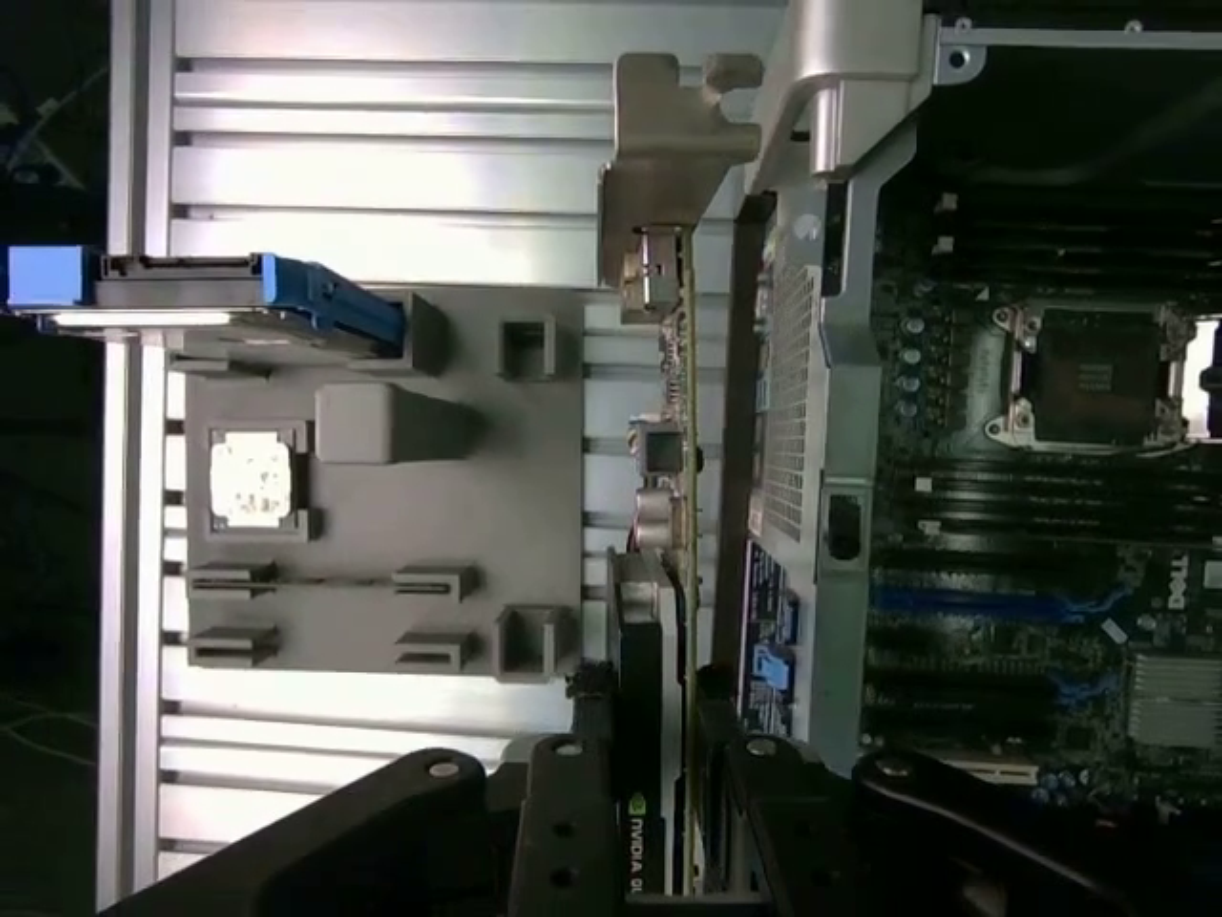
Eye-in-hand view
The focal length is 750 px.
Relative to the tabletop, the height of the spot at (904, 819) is twelve inches.
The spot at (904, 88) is six inches above the tabletop.
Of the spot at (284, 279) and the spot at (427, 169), the spot at (284, 279) is higher.
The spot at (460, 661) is one inch above the tabletop.
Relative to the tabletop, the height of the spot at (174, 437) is zero inches.
